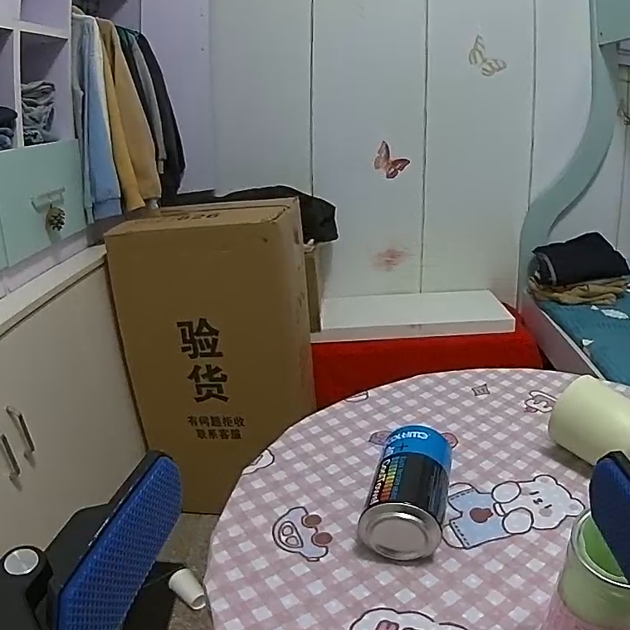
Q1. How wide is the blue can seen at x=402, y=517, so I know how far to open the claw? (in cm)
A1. 6.0

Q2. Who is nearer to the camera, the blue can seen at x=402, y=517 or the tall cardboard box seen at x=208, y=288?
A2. blue can

